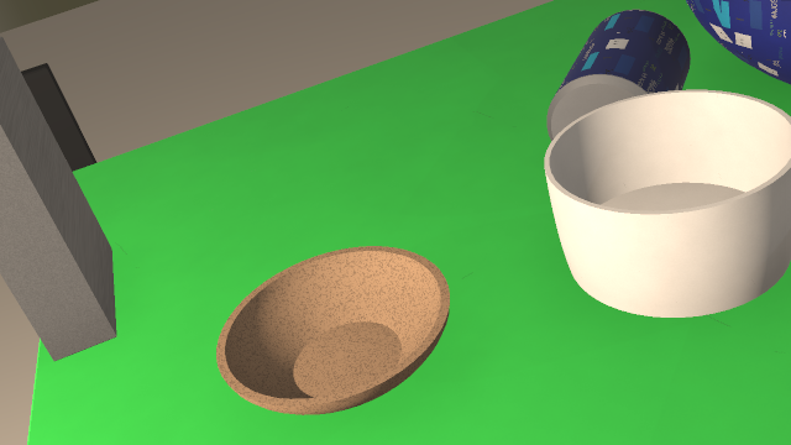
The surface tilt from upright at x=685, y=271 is 3 degrees.
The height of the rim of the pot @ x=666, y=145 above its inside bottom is 5.9cm.
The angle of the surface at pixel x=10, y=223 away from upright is 0 degrees.
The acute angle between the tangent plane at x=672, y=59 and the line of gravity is 25 degrees.
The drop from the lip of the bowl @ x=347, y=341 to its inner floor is 2.9cm.
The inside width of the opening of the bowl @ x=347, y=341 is 11.7cm.
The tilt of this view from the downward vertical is 59 degrees.
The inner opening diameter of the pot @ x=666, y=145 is 12.2cm.
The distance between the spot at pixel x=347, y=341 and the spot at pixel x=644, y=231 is 17.2cm.
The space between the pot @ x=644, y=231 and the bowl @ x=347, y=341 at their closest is 6.7cm.
